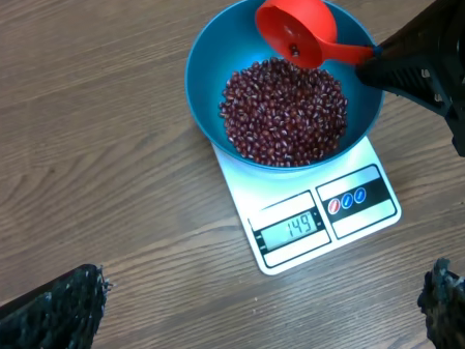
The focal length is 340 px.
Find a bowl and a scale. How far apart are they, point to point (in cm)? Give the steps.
Bowl: at (229, 46), depth ~ 32.4 cm
Scale: at (312, 209), depth ~ 33.2 cm
Offset across the image ~ 17.8 cm
Depth offset = 33.2 - 32.4 = 0.8 cm
Total distance = sqrt(offset across the image**2 + depth offset**2) = sqrt(17.8**2 + 0.8**2) = 17.8 cm
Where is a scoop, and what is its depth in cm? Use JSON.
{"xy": [295, 23], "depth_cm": 23.8}
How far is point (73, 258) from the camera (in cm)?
33.6
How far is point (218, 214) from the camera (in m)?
0.349
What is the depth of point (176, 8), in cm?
42.6
